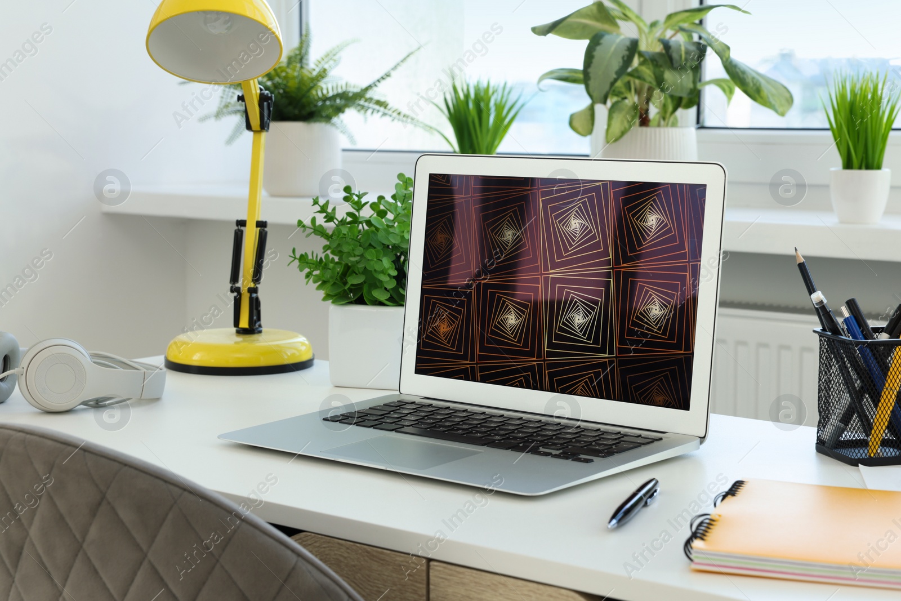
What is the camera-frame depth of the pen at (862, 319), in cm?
79.3
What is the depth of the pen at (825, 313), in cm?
79.2
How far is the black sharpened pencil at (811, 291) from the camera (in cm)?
80.6
